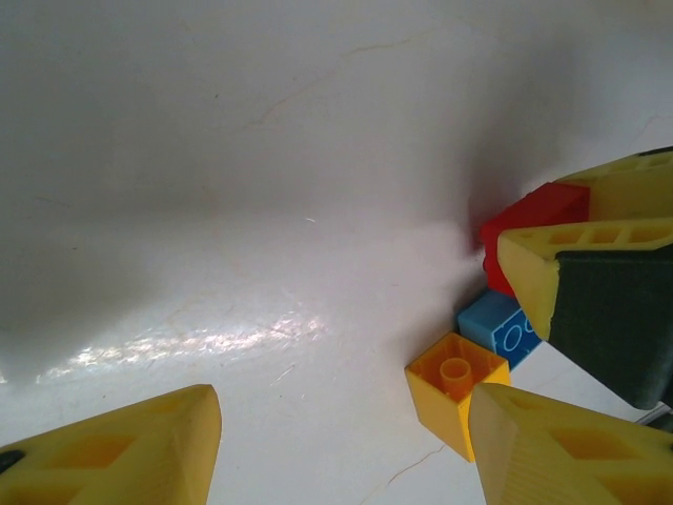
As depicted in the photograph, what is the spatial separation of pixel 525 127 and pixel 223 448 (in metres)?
0.186

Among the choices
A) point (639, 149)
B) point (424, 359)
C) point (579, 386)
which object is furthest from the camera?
point (579, 386)

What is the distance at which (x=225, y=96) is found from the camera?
0.375 feet

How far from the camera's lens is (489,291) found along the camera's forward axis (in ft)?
0.655

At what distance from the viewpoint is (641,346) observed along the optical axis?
0.116 metres

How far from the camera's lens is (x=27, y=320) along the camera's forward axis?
0.101 metres

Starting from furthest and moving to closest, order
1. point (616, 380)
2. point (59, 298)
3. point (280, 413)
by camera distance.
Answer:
1. point (280, 413)
2. point (616, 380)
3. point (59, 298)

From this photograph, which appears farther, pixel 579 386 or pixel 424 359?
pixel 579 386

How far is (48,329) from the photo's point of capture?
10.4 centimetres

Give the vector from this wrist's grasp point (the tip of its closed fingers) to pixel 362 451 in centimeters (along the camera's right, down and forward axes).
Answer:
(1.0, 5.5, 9.1)

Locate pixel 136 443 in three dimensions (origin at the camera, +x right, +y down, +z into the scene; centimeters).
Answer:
(-3.3, 3.1, 6.7)

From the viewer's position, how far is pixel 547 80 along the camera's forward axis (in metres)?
0.193

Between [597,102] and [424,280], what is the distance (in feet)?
0.478

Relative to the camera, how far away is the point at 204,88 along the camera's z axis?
11.1 cm

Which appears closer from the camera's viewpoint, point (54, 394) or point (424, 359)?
point (54, 394)

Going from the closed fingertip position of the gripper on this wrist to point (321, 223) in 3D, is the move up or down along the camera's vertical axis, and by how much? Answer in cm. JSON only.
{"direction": "up", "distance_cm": 4.5}

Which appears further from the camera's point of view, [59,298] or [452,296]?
[452,296]

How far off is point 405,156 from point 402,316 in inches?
2.62

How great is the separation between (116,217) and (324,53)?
0.078 m

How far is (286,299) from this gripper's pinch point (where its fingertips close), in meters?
0.055

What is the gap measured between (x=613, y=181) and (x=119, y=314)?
0.611 feet

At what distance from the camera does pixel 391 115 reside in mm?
148

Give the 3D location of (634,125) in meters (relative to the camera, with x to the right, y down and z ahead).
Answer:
(0.183, -0.078, 0.252)

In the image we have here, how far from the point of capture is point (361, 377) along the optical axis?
172 mm

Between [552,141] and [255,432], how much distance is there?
193mm

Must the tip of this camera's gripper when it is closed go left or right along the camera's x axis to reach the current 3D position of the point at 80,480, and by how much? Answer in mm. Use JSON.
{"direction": "left", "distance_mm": 38}

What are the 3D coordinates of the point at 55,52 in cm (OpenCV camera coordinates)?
(-6.3, -4.5, 9.2)
